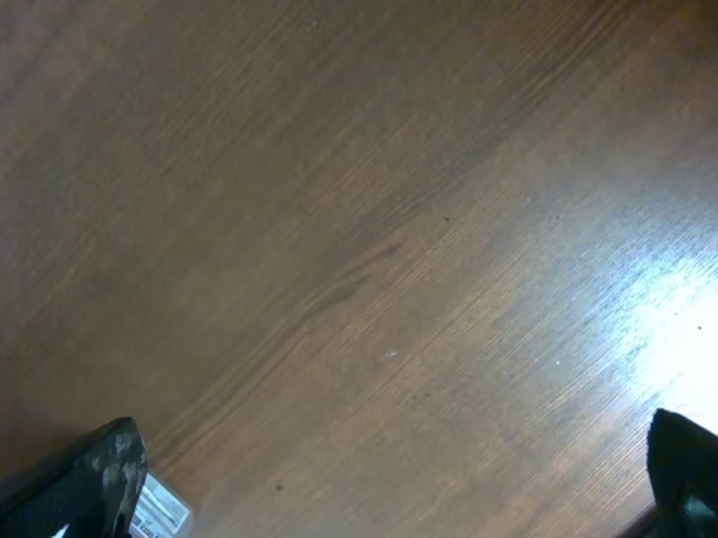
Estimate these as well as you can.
The point at [347, 85] sits 15.1 inches from the camera.
The point at [471, 79] appears at a camera distance of 14.9 inches.
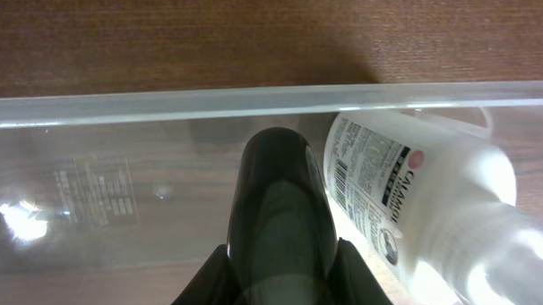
The point at [6, 168] sits 6.5 inches from the camera.
The point at [78, 183] appears at a camera distance of 6.8 inches.
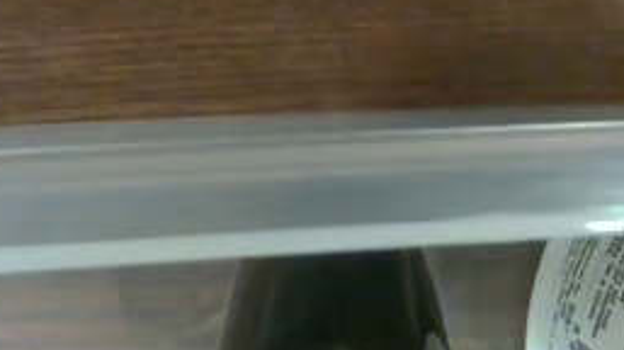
The point at [270, 122] sits 5.7 inches from the camera.
The point at [513, 74] appears at a camera distance of 5.8 inches.
